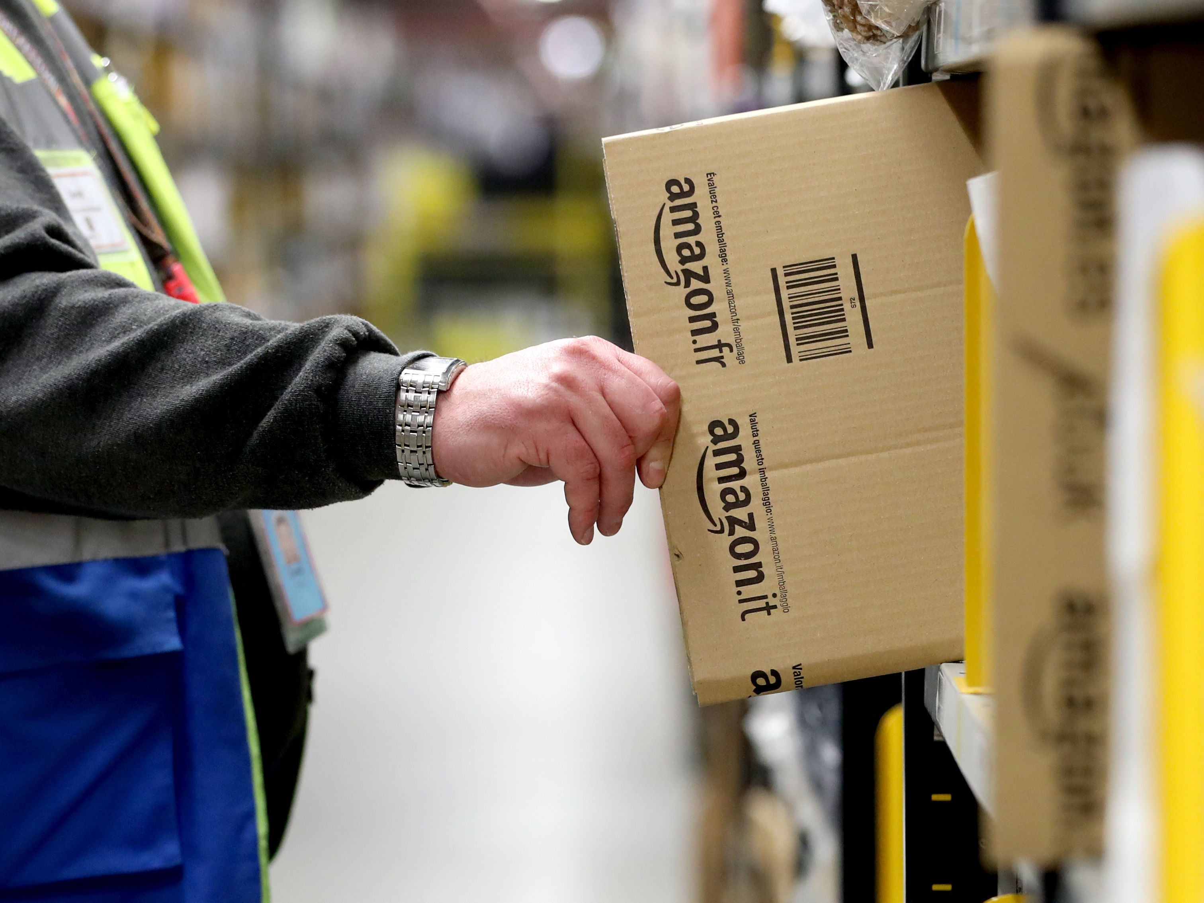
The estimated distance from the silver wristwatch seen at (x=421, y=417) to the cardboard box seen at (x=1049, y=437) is 39.0 cm.
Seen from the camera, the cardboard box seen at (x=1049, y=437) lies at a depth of 65.4 cm.
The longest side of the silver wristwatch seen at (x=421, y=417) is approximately 6.7 cm.
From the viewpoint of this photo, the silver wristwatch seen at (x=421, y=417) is 95.2 cm away.
